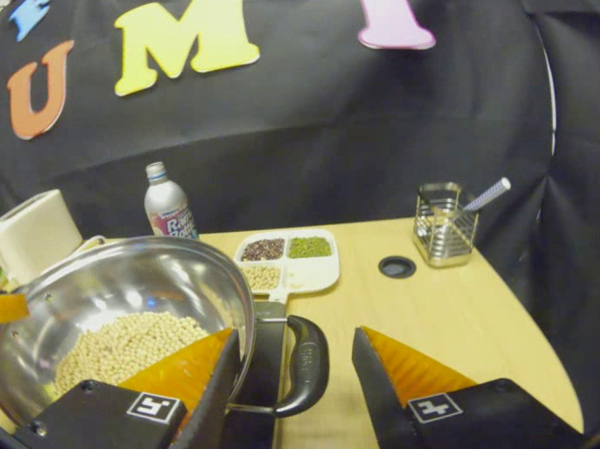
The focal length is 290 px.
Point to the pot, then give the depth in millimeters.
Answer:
(125, 288), 251 millimeters

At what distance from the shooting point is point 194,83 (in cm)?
51.4

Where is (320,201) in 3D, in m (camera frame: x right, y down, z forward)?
(0.048, -0.059, 0.639)

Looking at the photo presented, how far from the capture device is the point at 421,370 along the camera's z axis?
0.09 meters

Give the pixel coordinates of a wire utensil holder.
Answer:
(444, 236)

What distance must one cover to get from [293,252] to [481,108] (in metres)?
0.56

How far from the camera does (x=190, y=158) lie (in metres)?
0.59

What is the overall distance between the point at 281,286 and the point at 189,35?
0.63m

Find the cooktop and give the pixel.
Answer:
(252, 428)

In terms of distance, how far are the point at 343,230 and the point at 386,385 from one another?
1.365 ft

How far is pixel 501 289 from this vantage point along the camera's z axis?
0.30 m

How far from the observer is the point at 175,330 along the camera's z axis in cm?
22.6

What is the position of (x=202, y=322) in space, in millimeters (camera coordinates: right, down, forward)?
(-89, 102, 231)

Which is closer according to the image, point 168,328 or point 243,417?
point 243,417

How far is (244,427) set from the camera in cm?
15.6

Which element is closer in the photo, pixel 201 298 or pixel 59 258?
pixel 201 298

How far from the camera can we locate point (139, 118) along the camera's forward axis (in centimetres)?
54.0

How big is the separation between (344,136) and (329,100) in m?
0.09

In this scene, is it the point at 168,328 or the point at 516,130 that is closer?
the point at 168,328

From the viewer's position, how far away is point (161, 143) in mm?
571
